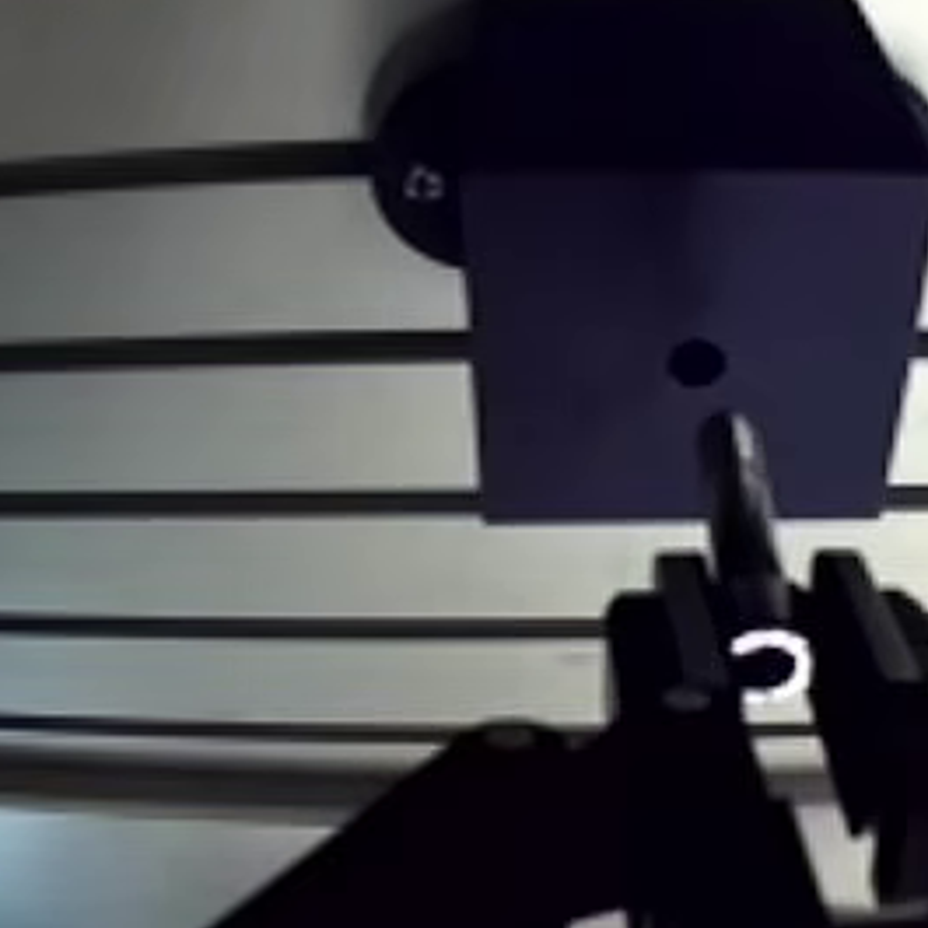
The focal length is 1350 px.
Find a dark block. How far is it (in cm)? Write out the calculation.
Location: (705, 155)
Edges: (467, 257), (926, 257)
Size in pixels = 926 - 467 = 459 px
Real size ≈ 7.3 cm
Distance = focal length × real size / size in pixels = 1350 × 7.3 / 459 = 21.5 cm
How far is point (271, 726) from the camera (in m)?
0.418
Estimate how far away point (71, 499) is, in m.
0.350
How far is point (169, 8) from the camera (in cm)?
25.1
